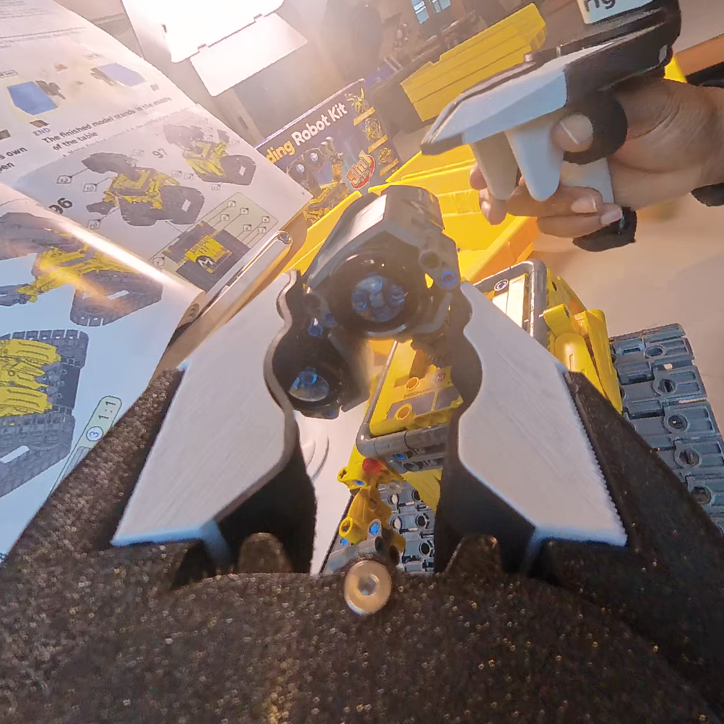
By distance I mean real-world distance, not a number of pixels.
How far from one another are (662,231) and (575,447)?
0.382m

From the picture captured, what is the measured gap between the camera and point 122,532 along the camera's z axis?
0.066 meters

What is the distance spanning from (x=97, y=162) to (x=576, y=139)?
297mm

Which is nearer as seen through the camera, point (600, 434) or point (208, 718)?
point (208, 718)

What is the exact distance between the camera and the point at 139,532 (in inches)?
2.61

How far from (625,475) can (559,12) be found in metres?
1.662

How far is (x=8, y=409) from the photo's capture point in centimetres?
17.8

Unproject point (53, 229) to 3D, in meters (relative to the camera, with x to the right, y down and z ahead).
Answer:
(-0.156, -0.069, 0.215)

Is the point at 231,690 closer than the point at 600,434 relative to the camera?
Yes

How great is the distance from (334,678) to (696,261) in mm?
385

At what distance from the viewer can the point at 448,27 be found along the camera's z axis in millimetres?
3729

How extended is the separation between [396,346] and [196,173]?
0.236m

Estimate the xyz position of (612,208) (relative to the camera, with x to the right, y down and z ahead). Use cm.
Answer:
(14.9, -9.2, 23.2)

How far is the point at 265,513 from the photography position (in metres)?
0.071

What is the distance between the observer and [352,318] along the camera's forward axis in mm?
124

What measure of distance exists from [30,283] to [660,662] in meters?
0.248

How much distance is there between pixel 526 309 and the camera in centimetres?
16.6

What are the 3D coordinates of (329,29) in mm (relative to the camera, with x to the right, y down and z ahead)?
(-48, -509, 591)

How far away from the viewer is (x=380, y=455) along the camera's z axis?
16.8 centimetres

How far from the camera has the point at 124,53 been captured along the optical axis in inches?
13.45
